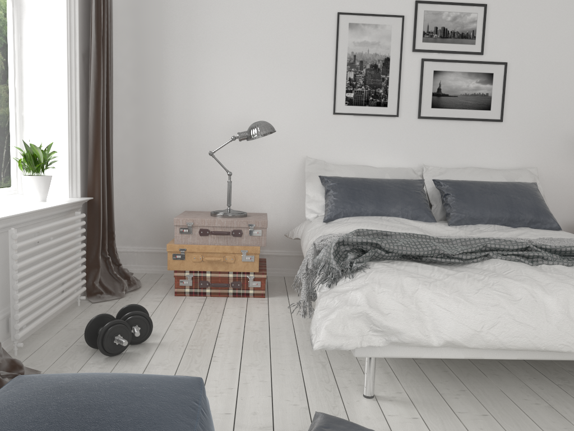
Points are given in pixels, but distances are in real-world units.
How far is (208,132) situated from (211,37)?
75cm

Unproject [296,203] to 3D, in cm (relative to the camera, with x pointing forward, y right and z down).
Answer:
(417, 8, -10)

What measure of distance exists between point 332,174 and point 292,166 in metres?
0.42

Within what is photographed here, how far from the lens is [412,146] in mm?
4169

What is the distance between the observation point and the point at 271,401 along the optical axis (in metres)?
2.01

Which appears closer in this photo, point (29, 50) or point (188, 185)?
point (29, 50)

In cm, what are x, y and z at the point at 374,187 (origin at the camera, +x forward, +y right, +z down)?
(363, 64, -21)

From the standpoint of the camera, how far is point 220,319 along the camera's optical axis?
3.03 meters

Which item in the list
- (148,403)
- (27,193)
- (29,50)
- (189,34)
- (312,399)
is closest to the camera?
(148,403)

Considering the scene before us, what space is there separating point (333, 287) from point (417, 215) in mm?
1491

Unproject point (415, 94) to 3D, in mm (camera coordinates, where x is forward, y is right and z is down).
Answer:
(4123, 1062, -1007)

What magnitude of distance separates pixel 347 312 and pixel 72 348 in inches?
58.3

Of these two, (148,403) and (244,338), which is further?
(244,338)

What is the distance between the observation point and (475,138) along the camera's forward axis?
4187 mm

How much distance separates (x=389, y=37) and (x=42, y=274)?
3112mm

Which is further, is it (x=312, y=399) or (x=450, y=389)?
(x=450, y=389)

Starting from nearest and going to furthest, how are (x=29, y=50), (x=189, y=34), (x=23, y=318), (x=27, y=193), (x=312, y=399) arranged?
1. (x=312, y=399)
2. (x=23, y=318)
3. (x=27, y=193)
4. (x=29, y=50)
5. (x=189, y=34)

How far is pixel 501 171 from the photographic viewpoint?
157 inches

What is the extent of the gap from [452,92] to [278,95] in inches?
56.9

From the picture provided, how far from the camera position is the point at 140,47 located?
397 centimetres

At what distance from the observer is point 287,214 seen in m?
4.18

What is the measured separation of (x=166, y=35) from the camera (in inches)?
156

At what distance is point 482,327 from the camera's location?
188 cm
